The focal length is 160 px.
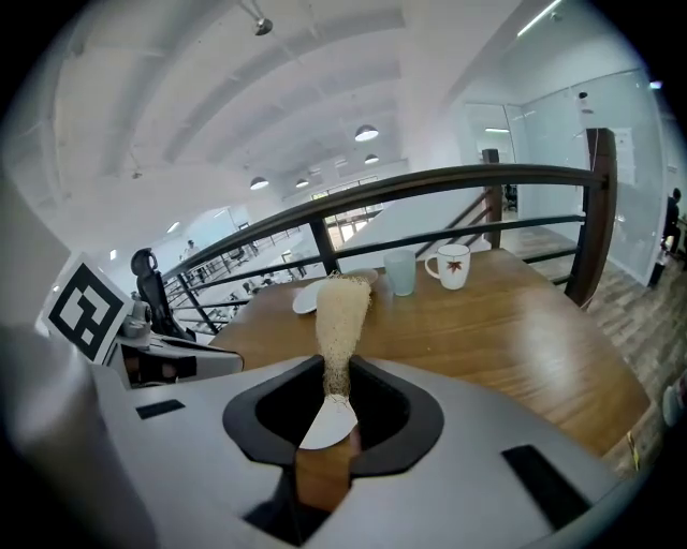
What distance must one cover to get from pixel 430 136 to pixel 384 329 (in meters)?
3.886

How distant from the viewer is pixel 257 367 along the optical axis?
315 millimetres

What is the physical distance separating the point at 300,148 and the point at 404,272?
4635 millimetres

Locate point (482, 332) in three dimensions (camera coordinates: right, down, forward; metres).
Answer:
(0.255, 0.102, 0.234)

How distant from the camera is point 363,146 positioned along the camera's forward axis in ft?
12.407

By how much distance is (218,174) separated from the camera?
3036 mm

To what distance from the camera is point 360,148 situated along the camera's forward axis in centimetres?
386.4

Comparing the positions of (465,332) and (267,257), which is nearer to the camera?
(465,332)

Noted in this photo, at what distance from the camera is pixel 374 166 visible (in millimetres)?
4285

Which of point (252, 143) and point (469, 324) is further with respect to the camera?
point (252, 143)

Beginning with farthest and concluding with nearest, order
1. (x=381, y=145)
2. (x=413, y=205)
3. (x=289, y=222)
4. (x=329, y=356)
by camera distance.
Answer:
1. (x=381, y=145)
2. (x=413, y=205)
3. (x=289, y=222)
4. (x=329, y=356)

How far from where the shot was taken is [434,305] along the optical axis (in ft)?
1.113

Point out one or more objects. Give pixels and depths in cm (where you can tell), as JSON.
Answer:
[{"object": "plate", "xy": [327, 421], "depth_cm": 18.8}, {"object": "sponge", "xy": [341, 314]}]

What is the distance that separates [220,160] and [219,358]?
15.451 ft

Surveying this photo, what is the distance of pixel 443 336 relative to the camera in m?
0.262

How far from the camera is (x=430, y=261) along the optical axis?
0.509 metres

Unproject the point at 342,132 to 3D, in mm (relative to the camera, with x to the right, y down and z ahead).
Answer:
(18, -3569, 3249)

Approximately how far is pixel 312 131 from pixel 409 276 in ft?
14.157
